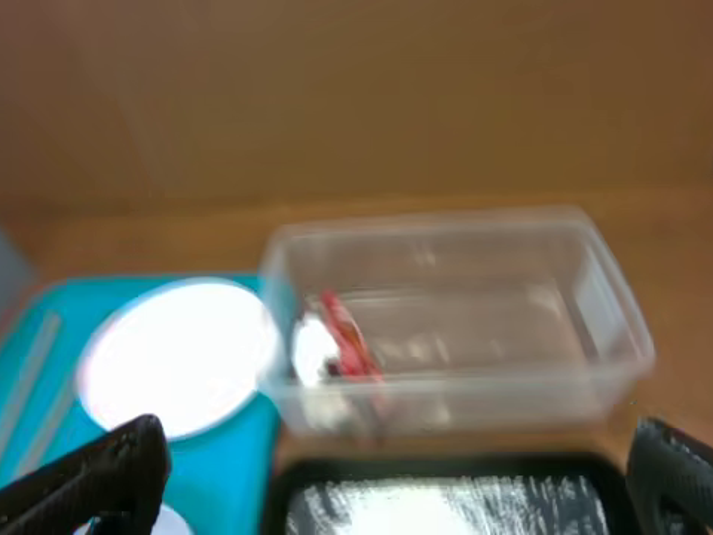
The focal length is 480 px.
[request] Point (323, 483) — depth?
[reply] 39.0 centimeters
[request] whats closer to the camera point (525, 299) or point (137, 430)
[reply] Point (137, 430)
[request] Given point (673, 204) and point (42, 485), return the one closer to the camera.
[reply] Point (42, 485)
